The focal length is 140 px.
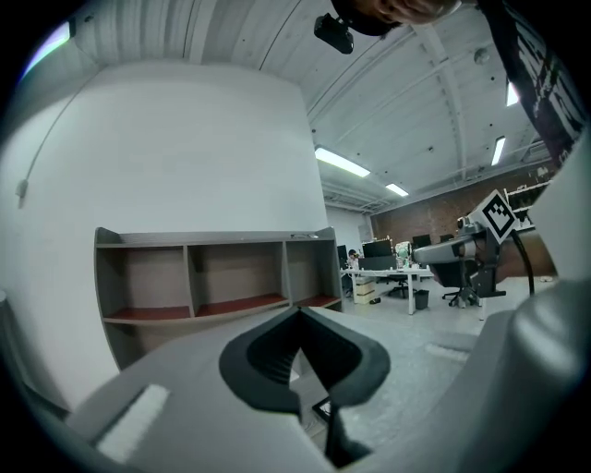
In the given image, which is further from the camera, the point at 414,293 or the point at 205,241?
the point at 414,293

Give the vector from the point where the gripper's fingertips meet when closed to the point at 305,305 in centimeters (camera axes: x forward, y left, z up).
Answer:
(43.6, -2.6, -22.9)

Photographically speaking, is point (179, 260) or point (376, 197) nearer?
point (179, 260)

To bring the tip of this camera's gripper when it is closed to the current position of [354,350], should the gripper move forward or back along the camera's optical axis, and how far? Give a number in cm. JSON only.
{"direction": "back", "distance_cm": 6.0}

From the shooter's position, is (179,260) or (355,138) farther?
(355,138)

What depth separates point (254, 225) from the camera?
0.558 meters

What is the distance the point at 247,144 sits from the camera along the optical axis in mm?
597

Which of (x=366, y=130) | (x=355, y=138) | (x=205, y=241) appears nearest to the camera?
(x=205, y=241)

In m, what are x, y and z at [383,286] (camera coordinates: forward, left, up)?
(3.401, -2.418, -1.370)

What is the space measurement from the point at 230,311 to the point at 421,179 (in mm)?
4901

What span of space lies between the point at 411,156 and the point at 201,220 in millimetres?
3529

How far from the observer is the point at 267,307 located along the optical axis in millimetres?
411

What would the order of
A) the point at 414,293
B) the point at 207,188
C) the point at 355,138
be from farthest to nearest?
1. the point at 414,293
2. the point at 355,138
3. the point at 207,188

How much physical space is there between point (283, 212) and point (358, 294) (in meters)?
2.800

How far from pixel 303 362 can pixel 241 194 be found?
0.788 m

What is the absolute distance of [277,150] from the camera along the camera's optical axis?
0.686 meters

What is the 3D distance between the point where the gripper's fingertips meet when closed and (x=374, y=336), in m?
0.065

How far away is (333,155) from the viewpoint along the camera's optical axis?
5.354 feet

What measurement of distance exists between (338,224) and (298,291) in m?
3.902

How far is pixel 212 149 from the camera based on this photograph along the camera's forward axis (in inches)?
20.01

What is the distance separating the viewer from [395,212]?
4.399 m

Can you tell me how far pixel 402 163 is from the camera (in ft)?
7.855

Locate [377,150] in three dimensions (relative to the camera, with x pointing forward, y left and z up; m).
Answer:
(2.054, -1.441, 1.582)

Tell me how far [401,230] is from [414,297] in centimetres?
294.4

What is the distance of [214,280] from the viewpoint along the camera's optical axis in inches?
17.72

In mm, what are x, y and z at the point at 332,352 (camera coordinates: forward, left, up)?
(65, -20, -66)

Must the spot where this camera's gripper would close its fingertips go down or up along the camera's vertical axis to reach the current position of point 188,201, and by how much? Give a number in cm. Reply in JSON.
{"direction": "up", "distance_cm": 19.0}
